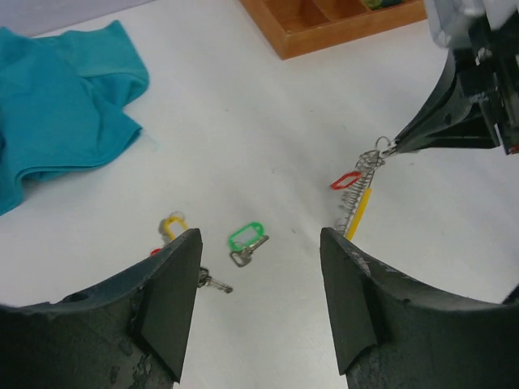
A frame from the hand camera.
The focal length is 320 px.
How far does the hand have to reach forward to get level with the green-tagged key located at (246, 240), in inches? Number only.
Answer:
4.8
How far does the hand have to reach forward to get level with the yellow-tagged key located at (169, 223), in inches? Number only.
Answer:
5.3
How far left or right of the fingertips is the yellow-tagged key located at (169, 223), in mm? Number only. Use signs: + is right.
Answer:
-111
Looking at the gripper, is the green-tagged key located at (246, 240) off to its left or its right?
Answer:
left
